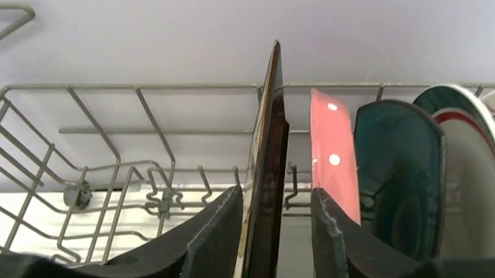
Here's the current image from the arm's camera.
Query: does the gripper's pointing line pass within 0.017 metres of the dark floral square plate at 268,207
A: No
B: Yes
Result: A
Query: how far the dark teal square plate at 403,179 from gripper fingers
A: 0.23 metres
B: 0.06 metres
C: 0.45 metres
D: 0.12 metres
Result: D
Query: Am I, at my fingertips, closer than 0.03 metres to the pink dotted plate at 333,160?
A: No
B: Yes
Result: A
Query: After going 0.03 metres forward, am I still short of the dark floral square plate at 268,207?
A: Yes
B: No
Result: B
